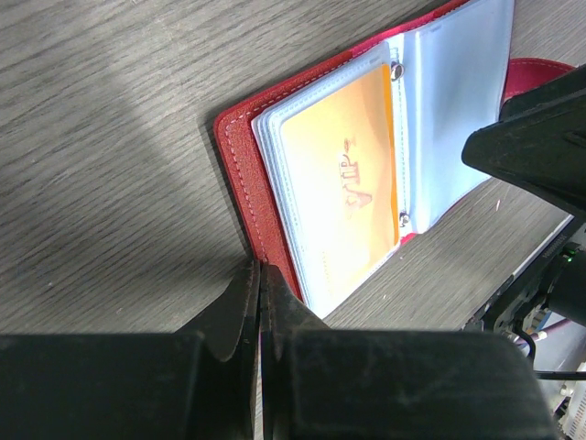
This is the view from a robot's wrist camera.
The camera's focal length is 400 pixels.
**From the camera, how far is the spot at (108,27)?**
That's 92 millimeters.

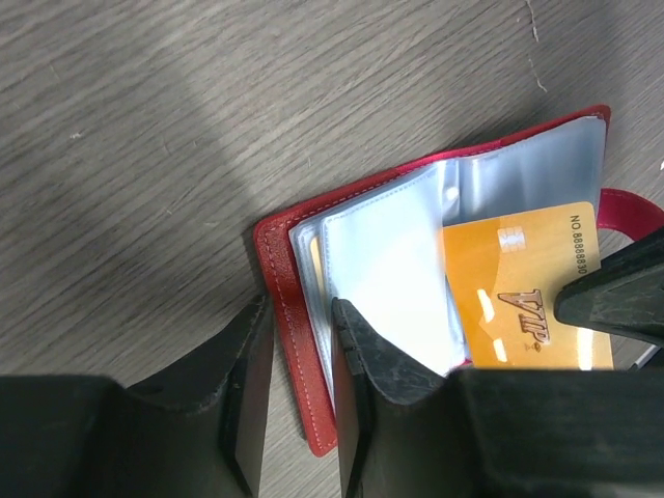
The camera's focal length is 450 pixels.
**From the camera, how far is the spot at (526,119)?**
That's 190 millimeters.

